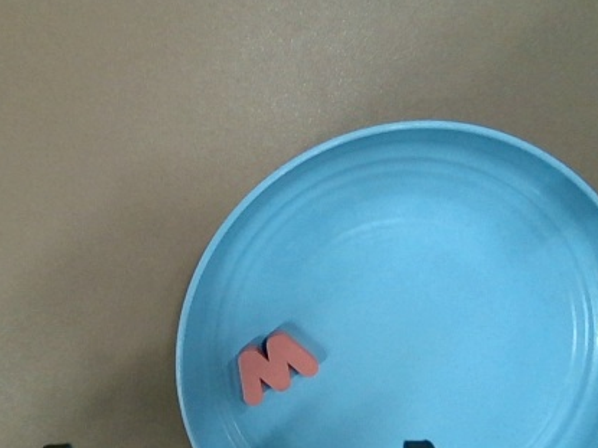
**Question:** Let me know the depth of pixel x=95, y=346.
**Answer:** It's about 24.4 centimeters away.

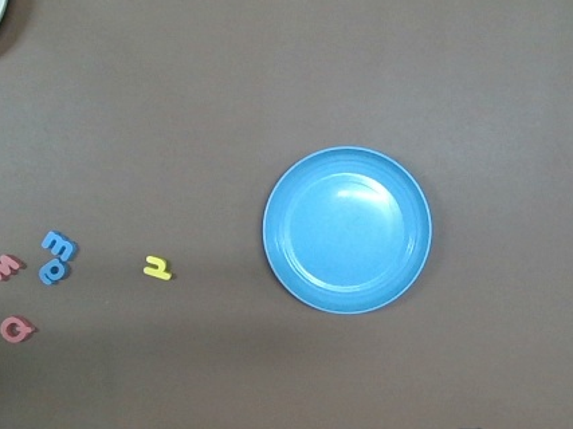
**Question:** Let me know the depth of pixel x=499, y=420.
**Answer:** It's about 61.9 centimeters away.

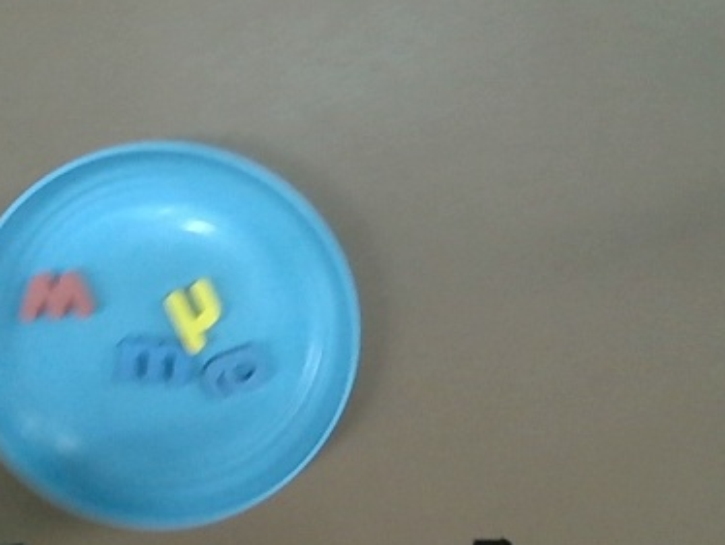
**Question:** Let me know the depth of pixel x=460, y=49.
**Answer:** It's about 40.5 centimeters away.

